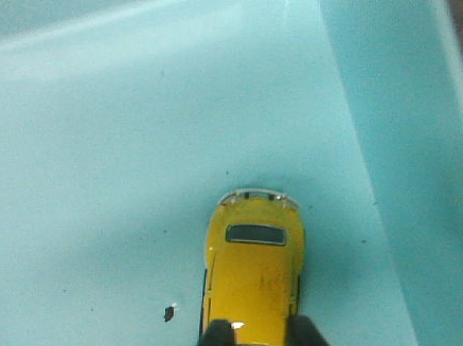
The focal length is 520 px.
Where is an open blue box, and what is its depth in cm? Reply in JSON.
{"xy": [78, 212], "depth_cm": 26.3}
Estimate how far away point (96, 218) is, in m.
0.263
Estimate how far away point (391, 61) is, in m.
0.220
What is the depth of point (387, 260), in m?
0.263
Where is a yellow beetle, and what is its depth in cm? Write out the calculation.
Position in the image: (252, 275)
Edge pixels: (203, 304), (296, 311)
Apparent size = sqrt((296 - 203)^2 + (311 - 304)^2) = 93 px
True size ≈ 4.0 cm
Depth = focal length * true size / apparent size = 520 * 4.0 / 93 = 22.4 cm
